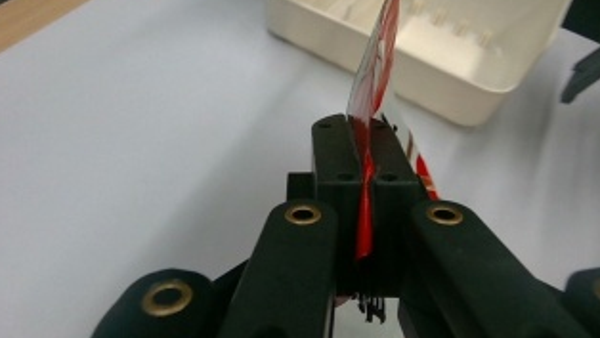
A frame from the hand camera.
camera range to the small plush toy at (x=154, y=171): can't see any small plush toy
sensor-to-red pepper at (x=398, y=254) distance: no red pepper in view
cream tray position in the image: (x=490, y=75)
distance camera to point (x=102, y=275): 9 in
